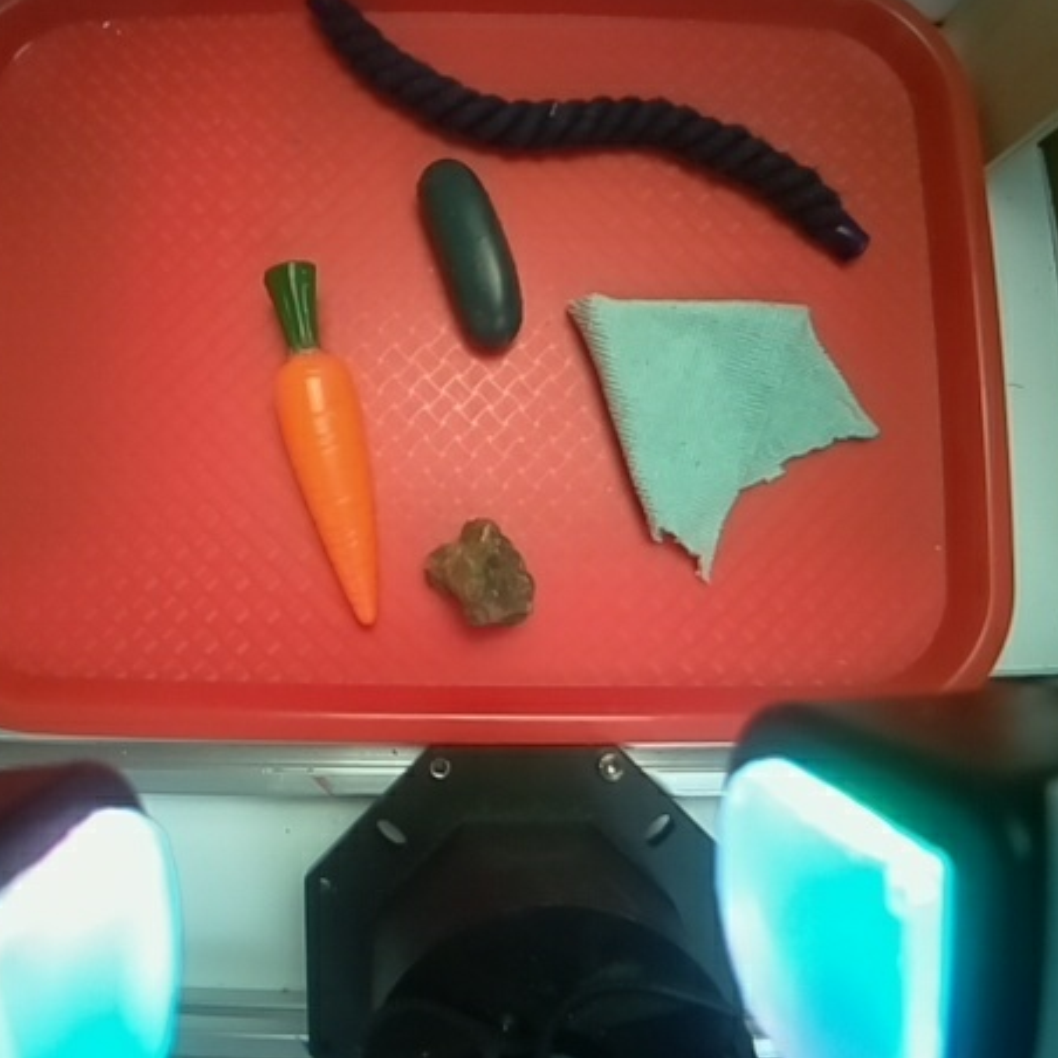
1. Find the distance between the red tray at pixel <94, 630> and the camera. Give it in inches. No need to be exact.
11 in
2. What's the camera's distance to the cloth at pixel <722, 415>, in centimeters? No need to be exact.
27 cm
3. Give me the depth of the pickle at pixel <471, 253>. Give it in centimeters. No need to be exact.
27 cm
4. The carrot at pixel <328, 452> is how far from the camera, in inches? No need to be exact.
10 in
